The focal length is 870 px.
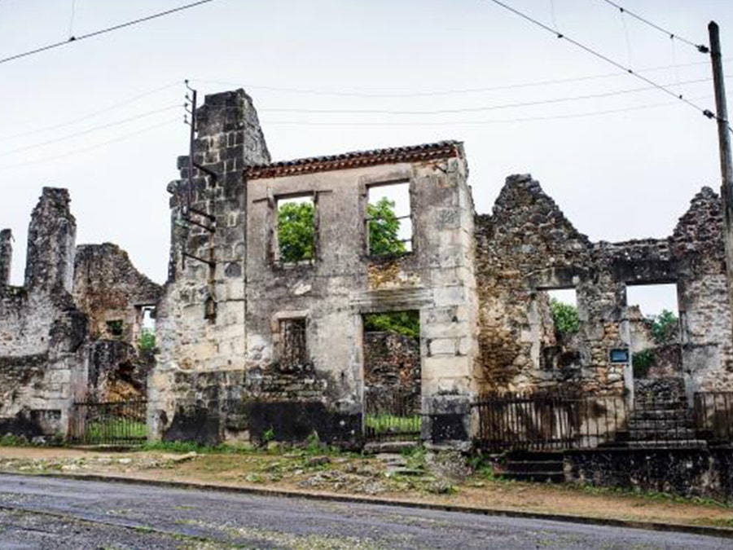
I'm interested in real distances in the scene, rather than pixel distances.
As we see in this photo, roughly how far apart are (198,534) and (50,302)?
55.6 ft

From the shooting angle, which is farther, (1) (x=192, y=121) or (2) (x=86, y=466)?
(1) (x=192, y=121)

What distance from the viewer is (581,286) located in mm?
20500

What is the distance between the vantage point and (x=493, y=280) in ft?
69.0

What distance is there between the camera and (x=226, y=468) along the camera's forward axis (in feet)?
57.5

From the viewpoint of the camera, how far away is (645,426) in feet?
63.5

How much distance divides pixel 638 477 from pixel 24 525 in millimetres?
10888

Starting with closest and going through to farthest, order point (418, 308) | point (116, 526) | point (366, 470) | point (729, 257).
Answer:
point (116, 526)
point (729, 257)
point (366, 470)
point (418, 308)

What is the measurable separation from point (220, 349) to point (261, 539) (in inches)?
473

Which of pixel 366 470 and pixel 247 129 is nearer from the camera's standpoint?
pixel 366 470

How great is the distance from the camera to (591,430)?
1934 cm

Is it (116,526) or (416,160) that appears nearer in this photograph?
(116,526)

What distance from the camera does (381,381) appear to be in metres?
29.3

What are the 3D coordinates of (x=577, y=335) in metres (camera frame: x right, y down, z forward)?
(4.99, 1.43, 20.75)

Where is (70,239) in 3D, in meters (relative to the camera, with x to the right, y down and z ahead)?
(-8.97, -1.06, 25.85)

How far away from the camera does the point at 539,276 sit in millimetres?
20721

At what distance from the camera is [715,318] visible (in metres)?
20.4

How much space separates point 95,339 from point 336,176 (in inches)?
559

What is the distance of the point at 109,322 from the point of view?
34017mm

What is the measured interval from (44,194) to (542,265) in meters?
15.2

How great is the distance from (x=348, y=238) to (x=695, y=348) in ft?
27.9

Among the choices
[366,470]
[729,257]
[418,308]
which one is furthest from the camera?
[418,308]

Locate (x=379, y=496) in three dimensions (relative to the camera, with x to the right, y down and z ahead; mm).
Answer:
(227, 3794, 14864)
